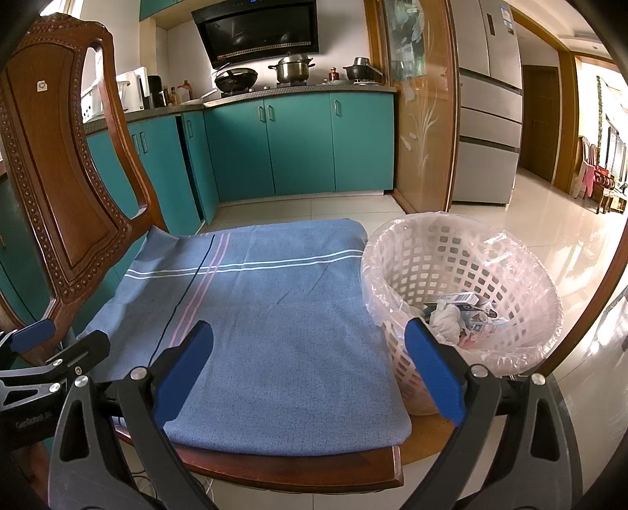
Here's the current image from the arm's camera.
(1) am i right that point x=348, y=233 is further from camera than point x=362, y=404
(yes/no)
Solution: yes
(2) In terms of depth, which comes first from the camera: point x=116, y=253 or point x=394, y=155?
Solution: point x=116, y=253
(3) Compute the depth of point x=373, y=219 in camera coordinates. Give it in centimetres. Don't use digits.
Solution: one hundred thirty-nine centimetres
(4) Which is nearest the camera out of the white lattice plastic basket at x=510, y=270 and point x=191, y=207?
Solution: the white lattice plastic basket at x=510, y=270
(5) What's the distance from my viewpoint to the woven blue striped cloth at x=274, y=314 in centimetres? Don't use digits.
Solution: twenty-eight centimetres
(6) What's the depth of point x=297, y=334 in this frame in centimetres? Don't use digits.
Solution: twenty-five centimetres
